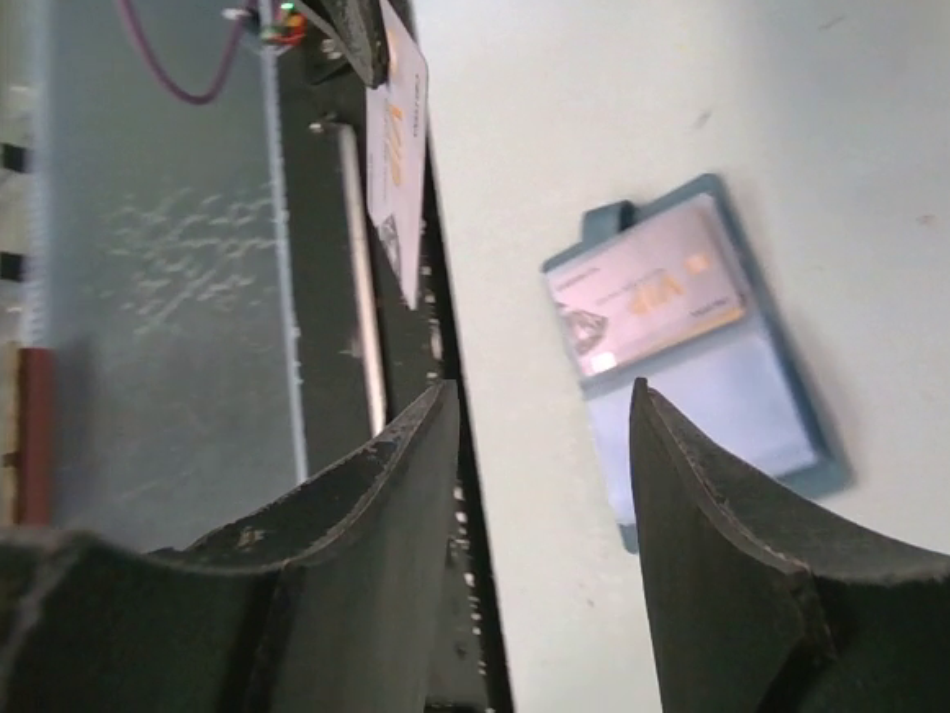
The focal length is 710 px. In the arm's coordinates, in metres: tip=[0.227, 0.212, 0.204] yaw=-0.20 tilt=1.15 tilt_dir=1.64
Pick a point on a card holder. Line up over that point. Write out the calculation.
Card holder: pixel (702, 362)
Spot straight below the gripper: (760, 425)
Error right in the picture ≈ -0.025 m
Error up in the picture ≈ 0.029 m
Picture right, in the arm's axes = (cos(yaw), sin(yaw)) = (cos(-0.20), sin(-0.20)) = (0.980, -0.199)
Picture up, in the arm's axes = (-sin(yaw), cos(yaw)) = (0.199, 0.980)
Move = error right · picture right + error up · picture up = -0.025 · (0.980, -0.199) + 0.029 · (0.199, 0.980) = (-0.019, 0.033) m
New position = tip + move = (0.227, 0.212) + (-0.019, 0.033) = (0.208, 0.245) m
Distance to move = √((-0.019)² + 0.033²) = 0.038 m
Already lined up (within 0.02 m)? 0.038 ≥ 0.02, so no
